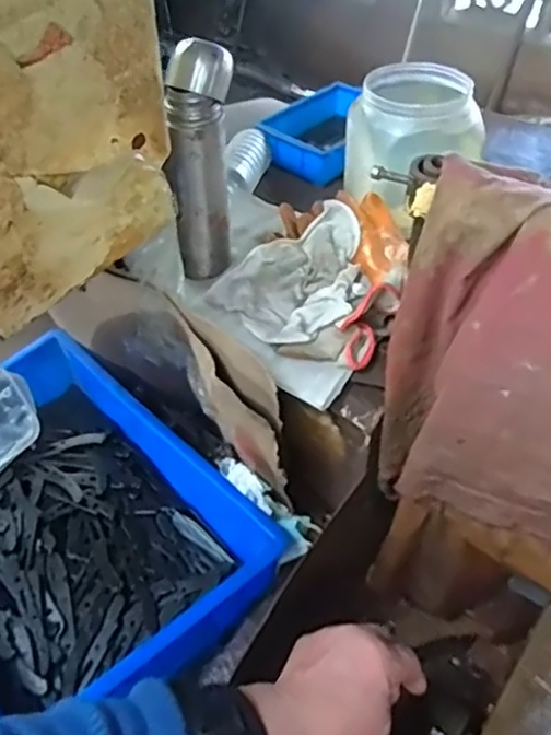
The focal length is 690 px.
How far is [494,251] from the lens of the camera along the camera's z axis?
0.526 m

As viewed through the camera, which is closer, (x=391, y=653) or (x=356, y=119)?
(x=391, y=653)

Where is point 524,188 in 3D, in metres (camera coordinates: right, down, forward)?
(0.184, -0.137, 0.516)

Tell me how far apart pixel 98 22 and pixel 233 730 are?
46.5 centimetres

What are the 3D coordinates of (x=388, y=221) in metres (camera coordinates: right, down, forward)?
(0.117, -0.157, 0.715)

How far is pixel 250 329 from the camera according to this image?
2.282ft

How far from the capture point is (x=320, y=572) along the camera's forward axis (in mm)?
636

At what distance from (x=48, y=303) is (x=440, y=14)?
227.8 cm

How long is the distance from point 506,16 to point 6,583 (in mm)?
2361

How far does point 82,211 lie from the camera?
0.521 meters

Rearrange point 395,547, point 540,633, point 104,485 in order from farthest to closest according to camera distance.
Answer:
point 104,485 > point 395,547 > point 540,633

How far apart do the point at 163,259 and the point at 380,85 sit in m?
0.353

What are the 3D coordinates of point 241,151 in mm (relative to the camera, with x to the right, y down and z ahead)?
(-45, -289, 871)

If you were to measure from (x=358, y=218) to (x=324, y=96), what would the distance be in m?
0.374

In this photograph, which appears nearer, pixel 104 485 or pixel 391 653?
pixel 391 653

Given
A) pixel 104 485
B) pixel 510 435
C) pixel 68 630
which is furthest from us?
pixel 104 485

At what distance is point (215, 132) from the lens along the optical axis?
640 mm

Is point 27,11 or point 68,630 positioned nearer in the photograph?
point 27,11

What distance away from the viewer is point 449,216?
53.9 centimetres

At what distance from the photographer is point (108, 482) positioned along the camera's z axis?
0.842m

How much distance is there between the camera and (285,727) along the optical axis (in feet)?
1.621

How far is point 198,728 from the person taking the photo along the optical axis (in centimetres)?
45.0

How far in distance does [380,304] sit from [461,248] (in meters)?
0.133
